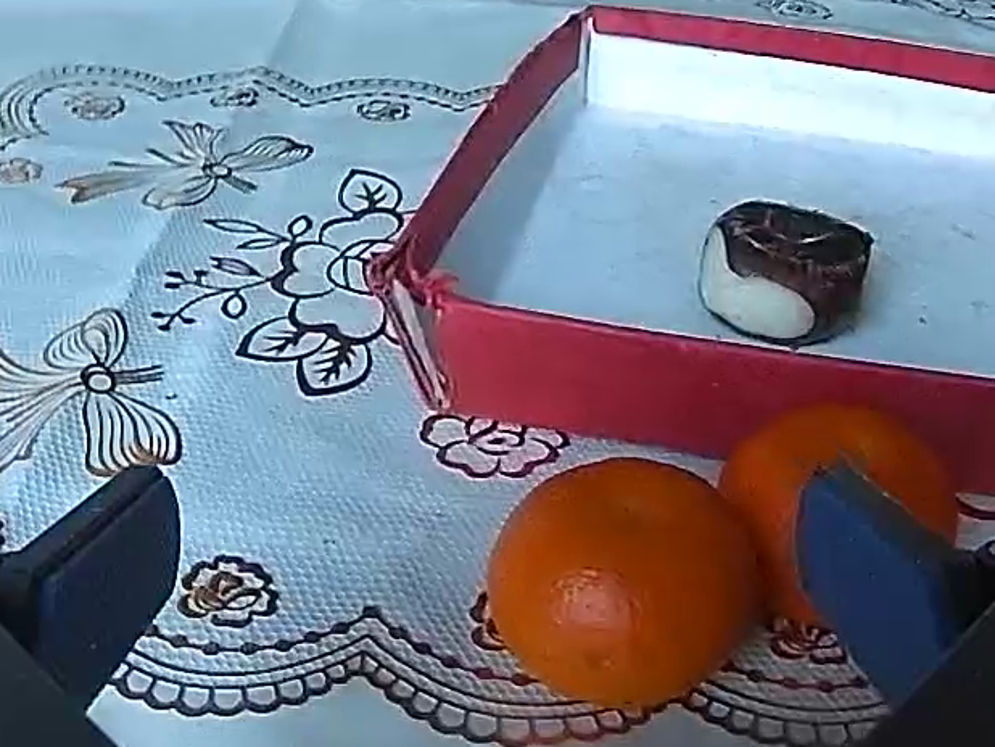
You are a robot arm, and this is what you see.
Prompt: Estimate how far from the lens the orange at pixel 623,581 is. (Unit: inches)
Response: It's roughly 6.9in from the lens.

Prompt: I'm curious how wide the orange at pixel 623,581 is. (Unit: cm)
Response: It's about 4.2cm across.

